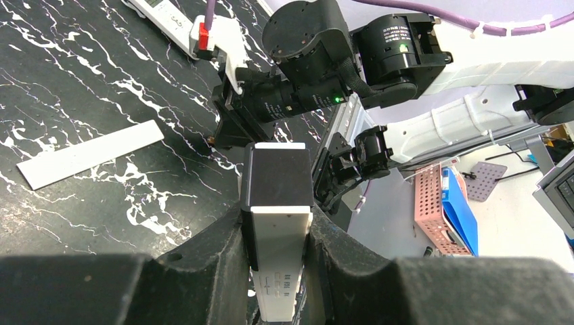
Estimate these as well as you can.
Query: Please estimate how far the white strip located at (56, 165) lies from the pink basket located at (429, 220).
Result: Around 826 mm
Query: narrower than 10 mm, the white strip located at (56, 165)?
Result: No
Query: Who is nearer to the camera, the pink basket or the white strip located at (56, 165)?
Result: The white strip
